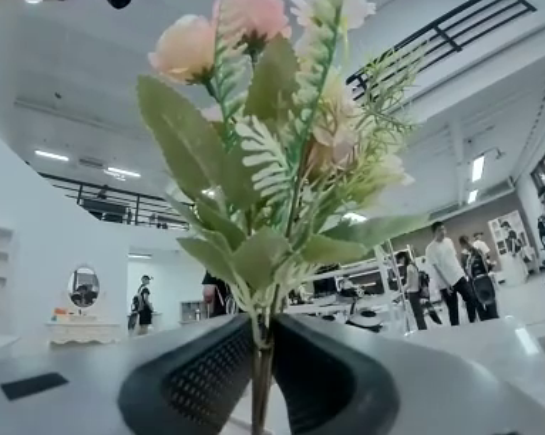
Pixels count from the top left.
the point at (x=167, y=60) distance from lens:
0.09 meters
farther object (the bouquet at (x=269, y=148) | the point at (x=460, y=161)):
the point at (x=460, y=161)
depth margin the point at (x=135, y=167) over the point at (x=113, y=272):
2.90 meters
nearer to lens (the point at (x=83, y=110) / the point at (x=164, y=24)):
the point at (x=164, y=24)
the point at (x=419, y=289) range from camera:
2.66 meters
